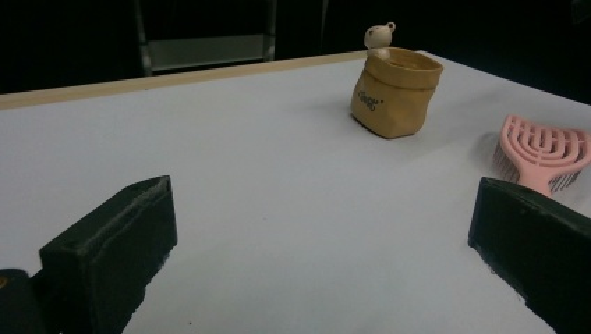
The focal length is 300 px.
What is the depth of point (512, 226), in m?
0.07
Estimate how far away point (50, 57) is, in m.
1.08
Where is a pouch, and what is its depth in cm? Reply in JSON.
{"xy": [396, 95], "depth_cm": 29.9}
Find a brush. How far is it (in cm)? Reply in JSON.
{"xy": [541, 153], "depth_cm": 27.5}
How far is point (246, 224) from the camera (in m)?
0.21
